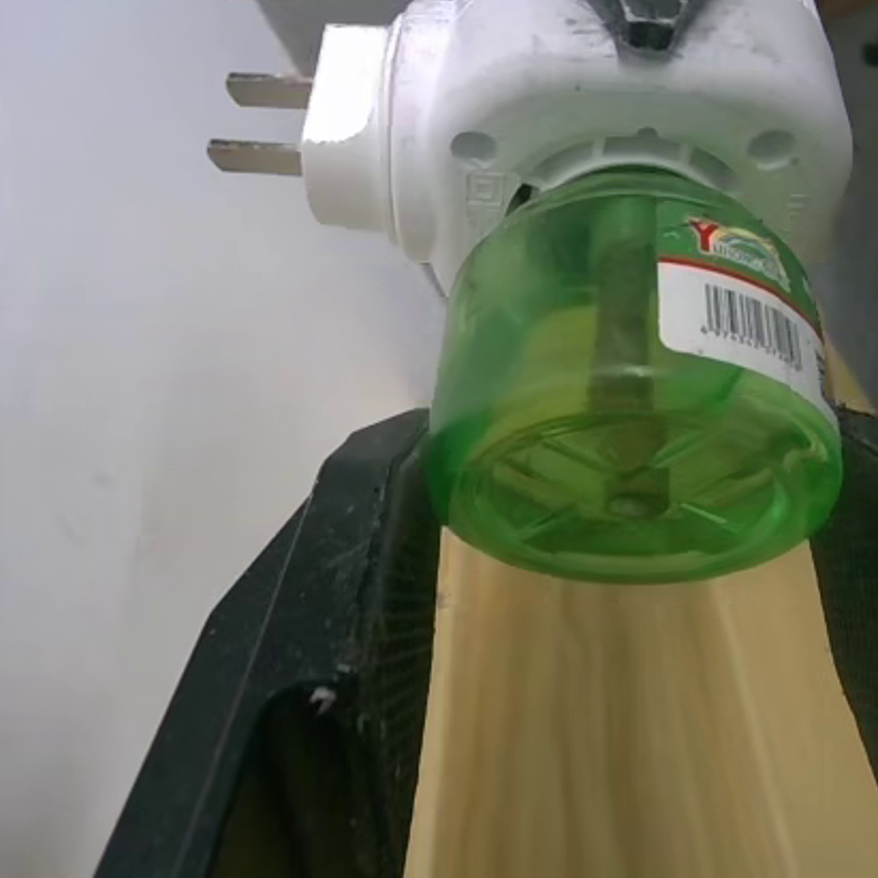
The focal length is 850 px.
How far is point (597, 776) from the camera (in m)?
0.337
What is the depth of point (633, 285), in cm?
7.9
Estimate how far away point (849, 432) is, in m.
0.082
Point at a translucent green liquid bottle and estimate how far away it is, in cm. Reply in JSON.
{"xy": [633, 419], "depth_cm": 7.3}
